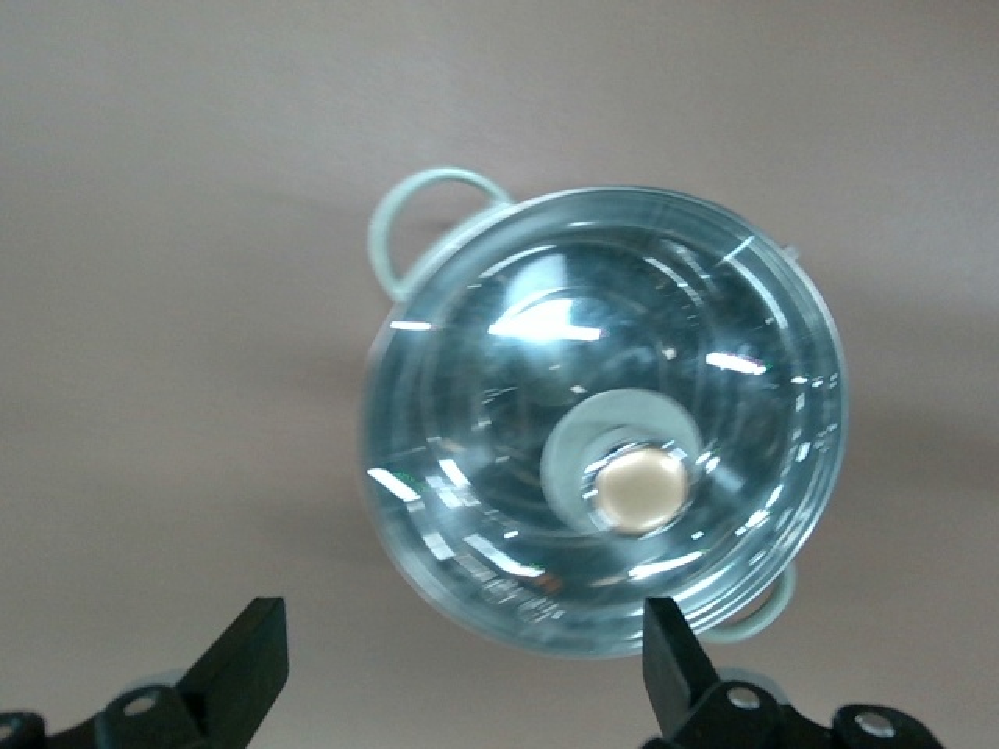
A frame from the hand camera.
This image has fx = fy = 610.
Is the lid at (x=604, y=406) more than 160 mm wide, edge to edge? yes
